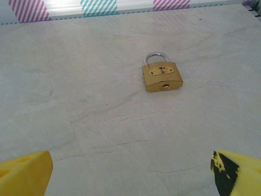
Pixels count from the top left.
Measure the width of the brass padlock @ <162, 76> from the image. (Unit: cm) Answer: about 4.6 cm
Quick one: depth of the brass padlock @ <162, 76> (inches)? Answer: about 8.3 in
